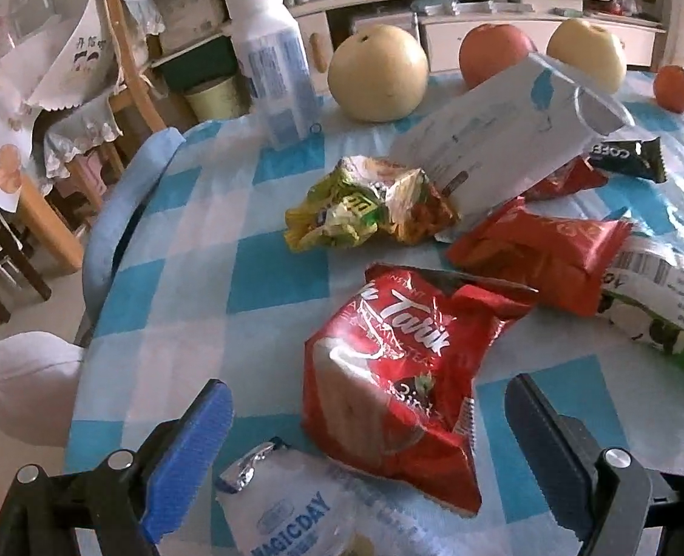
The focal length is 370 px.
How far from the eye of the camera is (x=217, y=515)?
121 millimetres

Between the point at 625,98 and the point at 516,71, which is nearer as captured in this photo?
the point at 516,71

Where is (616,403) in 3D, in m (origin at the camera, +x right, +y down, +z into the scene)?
(0.109, 0.051, 0.113)

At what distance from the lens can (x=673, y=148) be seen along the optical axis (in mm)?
199

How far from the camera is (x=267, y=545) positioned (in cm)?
9.3

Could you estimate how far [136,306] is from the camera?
0.208 meters

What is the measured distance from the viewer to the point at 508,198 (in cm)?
17.5

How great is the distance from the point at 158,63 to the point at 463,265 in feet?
4.645

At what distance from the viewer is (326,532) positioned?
96mm

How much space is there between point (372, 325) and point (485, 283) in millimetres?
48

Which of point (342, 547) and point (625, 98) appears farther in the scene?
point (625, 98)

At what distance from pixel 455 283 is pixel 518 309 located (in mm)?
27

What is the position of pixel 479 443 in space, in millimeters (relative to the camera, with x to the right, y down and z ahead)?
(50, 61, 121)

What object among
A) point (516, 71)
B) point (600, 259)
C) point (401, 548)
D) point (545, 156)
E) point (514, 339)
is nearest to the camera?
point (401, 548)

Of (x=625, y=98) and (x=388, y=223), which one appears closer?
(x=388, y=223)

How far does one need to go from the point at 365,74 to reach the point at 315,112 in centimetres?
5.3

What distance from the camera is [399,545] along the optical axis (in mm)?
92

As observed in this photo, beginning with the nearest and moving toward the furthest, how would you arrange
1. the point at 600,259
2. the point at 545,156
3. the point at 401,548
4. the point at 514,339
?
the point at 401,548 → the point at 600,259 → the point at 514,339 → the point at 545,156

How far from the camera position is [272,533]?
0.096 m

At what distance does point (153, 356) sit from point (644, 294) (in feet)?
0.778

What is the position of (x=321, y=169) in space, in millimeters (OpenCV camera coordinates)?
(-15, -76, 254)

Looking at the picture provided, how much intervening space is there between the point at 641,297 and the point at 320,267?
0.509 ft

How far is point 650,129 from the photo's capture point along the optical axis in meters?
0.219
